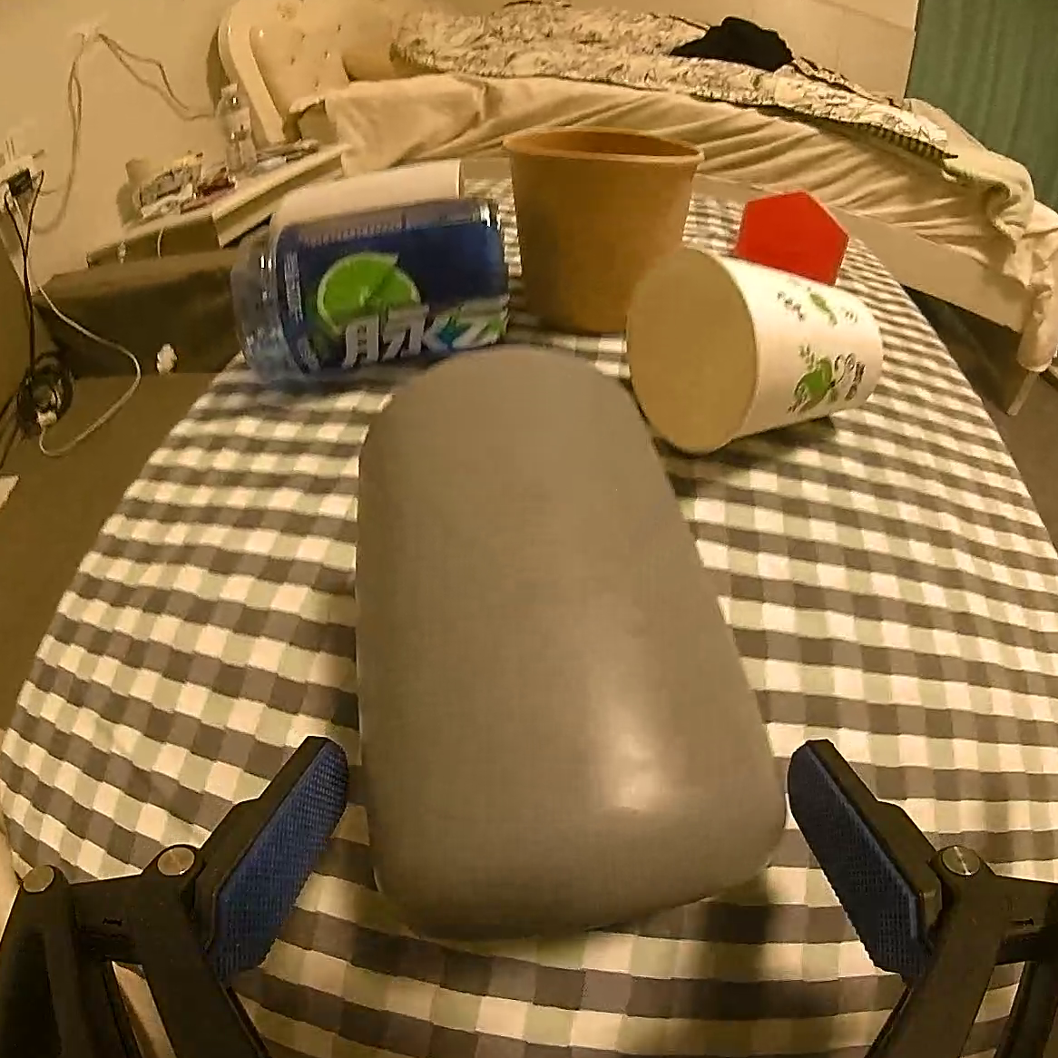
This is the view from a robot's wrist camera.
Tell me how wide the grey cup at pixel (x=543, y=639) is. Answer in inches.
2.6 in
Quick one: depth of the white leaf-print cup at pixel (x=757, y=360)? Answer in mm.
142 mm
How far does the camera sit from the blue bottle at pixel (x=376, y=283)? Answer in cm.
17.6 cm
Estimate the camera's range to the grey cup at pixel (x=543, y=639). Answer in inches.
3.2 in
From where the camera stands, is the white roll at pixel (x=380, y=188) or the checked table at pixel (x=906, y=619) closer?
the checked table
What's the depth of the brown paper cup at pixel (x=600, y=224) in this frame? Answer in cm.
18.9 cm
